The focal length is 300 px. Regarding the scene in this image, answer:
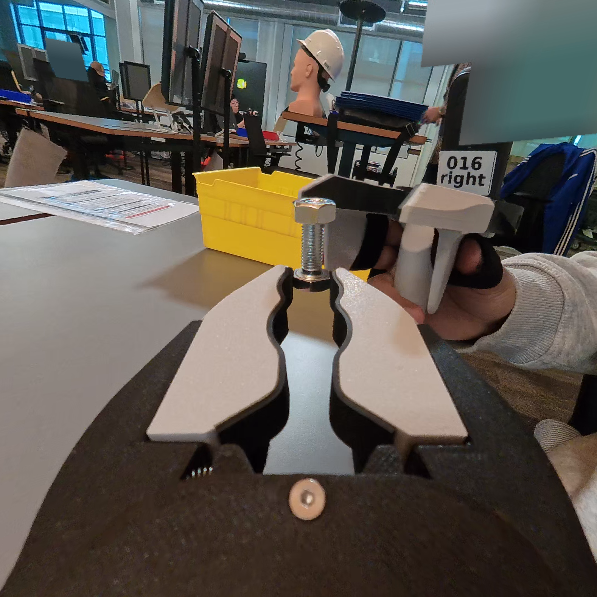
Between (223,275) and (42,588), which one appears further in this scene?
(223,275)

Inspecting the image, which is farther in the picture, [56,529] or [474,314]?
[474,314]

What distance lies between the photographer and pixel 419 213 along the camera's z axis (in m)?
0.11

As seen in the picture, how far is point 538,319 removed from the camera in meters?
0.25

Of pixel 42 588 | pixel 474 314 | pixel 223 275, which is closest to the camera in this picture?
pixel 42 588

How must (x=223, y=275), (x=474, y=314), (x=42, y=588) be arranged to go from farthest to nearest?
(x=223, y=275)
(x=474, y=314)
(x=42, y=588)

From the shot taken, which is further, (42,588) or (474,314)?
(474,314)

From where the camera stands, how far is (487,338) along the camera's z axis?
25.6 centimetres

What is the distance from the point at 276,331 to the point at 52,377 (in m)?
0.20

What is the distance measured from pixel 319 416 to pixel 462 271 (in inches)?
5.31

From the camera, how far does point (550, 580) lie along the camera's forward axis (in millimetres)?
41

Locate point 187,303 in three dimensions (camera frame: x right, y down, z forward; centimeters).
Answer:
(-11.5, 0.5, 32.3)

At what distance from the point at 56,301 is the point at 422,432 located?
0.34 meters

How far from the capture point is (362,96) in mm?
1433

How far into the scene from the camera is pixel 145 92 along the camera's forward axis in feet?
9.85

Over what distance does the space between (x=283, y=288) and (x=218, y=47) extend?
4.775 ft

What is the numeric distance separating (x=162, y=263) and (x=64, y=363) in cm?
18.8

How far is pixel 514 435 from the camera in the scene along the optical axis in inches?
2.43

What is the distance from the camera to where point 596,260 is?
0.27 metres

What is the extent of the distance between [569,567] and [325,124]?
5.683 feet

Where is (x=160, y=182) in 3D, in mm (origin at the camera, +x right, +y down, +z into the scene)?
(-1777, -1509, 4001)

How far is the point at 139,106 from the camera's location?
3165 mm

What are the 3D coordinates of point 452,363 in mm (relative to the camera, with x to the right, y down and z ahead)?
(40, 17, 78)
